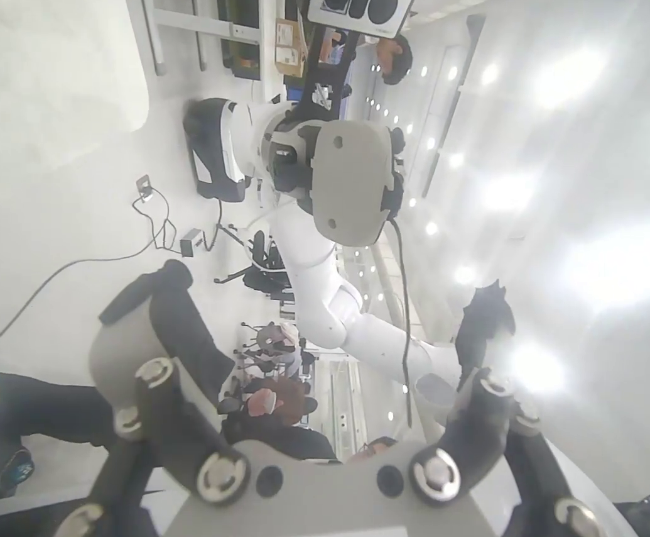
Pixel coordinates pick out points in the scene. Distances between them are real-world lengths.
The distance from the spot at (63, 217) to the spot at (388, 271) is 5.7 m.
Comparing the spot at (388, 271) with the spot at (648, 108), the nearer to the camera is the spot at (648, 108).
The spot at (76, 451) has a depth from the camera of 1.1 m.
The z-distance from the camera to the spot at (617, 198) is 3.1 m.
